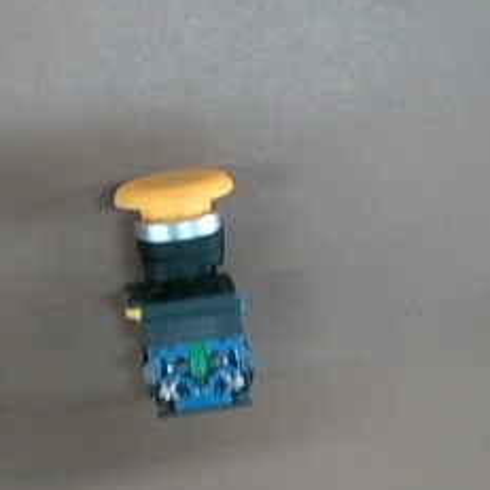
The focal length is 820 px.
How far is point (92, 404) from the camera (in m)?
0.305
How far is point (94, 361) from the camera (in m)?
0.301
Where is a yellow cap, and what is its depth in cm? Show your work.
Location: (175, 196)
Edge pixels: (115, 202), (231, 189)
Span in the image = sqrt((231 - 115)**2 + (202 - 189)**2) = 117 px
True span ~ 3.8 cm
Distance from the camera = focal length * true span / span in the image = 820 * 3.8 / 117 = 26.6 cm
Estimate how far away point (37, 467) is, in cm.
30.9
